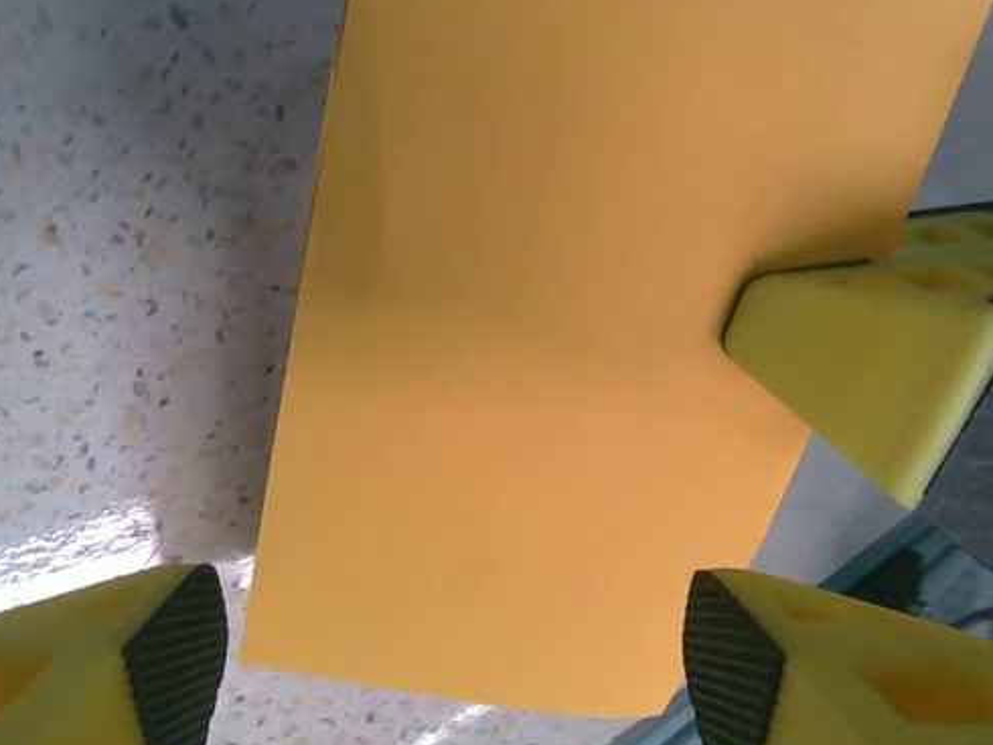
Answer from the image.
How far from the tips of my gripper is the paper at 651,63? (Unit: cm)

Close to 8.3 centimetres.

